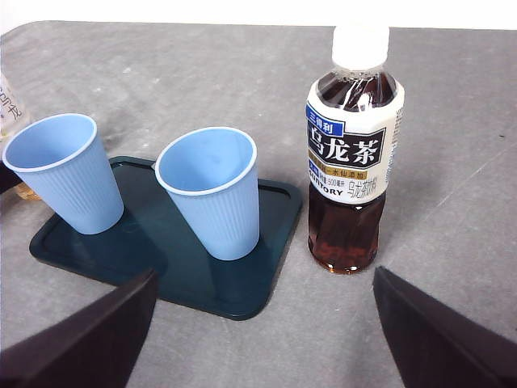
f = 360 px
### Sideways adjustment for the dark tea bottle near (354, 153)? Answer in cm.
5.4 centimetres right.

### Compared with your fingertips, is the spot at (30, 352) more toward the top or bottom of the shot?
Bottom.

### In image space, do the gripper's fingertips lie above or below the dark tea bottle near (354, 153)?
Below.

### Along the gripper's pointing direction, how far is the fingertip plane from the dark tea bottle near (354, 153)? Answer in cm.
Roughly 11.3 centimetres.

